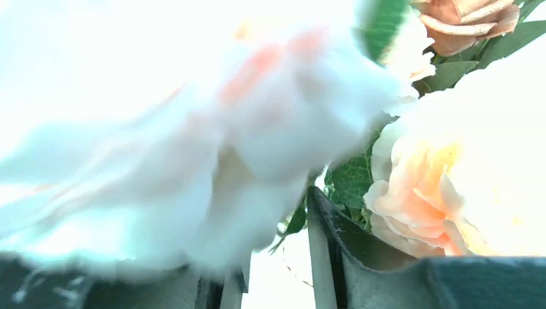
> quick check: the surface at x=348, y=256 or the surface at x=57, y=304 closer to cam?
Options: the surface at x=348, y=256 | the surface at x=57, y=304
the surface at x=57, y=304
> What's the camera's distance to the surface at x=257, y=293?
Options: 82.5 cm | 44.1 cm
44.1 cm
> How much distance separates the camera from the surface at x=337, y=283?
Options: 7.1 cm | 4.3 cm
7.1 cm
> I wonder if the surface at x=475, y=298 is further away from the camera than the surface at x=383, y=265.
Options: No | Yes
No
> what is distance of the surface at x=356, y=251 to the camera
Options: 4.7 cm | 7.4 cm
7.4 cm
